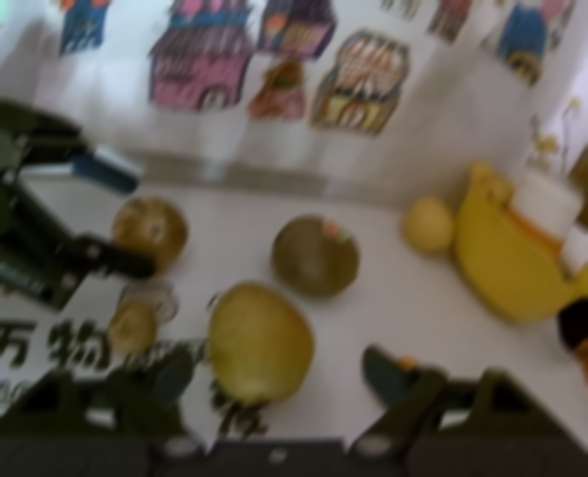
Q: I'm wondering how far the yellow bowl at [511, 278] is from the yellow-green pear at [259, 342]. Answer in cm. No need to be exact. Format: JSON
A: {"result_cm": 26}
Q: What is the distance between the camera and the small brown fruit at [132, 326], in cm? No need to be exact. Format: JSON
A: {"result_cm": 15}
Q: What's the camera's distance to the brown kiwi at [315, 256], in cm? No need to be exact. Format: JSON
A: {"result_cm": 21}
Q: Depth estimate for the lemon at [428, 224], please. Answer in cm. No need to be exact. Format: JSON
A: {"result_cm": 32}
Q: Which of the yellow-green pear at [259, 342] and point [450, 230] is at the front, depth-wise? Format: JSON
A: {"result": "yellow-green pear at [259, 342]"}
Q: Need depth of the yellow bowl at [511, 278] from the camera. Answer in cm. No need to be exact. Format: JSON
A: {"result_cm": 27}
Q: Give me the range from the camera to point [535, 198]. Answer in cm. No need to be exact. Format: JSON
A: {"result_cm": 26}
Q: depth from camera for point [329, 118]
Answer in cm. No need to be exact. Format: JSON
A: {"result_cm": 28}
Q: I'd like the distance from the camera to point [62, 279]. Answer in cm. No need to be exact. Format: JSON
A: {"result_cm": 12}
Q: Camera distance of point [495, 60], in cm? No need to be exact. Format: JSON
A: {"result_cm": 27}
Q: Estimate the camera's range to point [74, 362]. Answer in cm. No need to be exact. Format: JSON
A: {"result_cm": 14}
